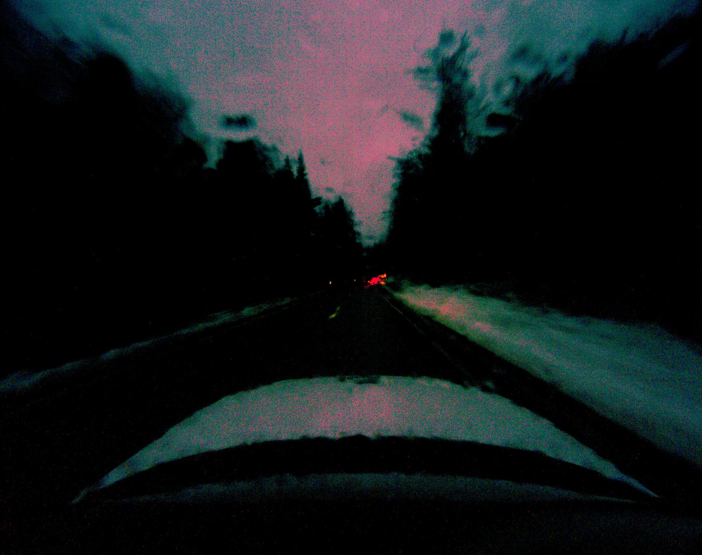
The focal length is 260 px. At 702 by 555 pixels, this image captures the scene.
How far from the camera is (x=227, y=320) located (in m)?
9.78

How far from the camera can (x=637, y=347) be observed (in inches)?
173

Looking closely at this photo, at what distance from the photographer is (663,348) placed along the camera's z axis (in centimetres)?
416

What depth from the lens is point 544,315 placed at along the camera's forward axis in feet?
22.8

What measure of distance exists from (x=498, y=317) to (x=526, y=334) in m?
2.29

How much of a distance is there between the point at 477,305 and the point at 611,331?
5238 millimetres

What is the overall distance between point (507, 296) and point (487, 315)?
9.18ft

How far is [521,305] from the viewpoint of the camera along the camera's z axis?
8.74 metres

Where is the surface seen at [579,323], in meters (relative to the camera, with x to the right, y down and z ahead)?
(5.08, 1.08, 5.98)

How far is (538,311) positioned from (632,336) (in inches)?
106

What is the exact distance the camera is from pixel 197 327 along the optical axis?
9.15 metres

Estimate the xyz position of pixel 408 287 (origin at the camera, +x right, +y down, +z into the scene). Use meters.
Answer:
(5.31, 1.13, 26.70)

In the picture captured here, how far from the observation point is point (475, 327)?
24.3 feet

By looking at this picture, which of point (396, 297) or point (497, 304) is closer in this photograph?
point (497, 304)

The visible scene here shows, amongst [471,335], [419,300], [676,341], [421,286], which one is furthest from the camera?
[421,286]

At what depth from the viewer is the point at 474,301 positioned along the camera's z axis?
1120cm

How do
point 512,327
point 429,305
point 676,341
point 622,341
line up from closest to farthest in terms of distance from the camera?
point 676,341
point 622,341
point 512,327
point 429,305

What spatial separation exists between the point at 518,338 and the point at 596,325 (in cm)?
164

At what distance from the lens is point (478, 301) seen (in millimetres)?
11104

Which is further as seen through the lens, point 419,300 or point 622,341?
point 419,300

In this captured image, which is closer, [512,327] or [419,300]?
[512,327]

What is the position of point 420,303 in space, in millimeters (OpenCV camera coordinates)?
(3446, 1454, 14033)

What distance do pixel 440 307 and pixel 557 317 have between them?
5.21 metres
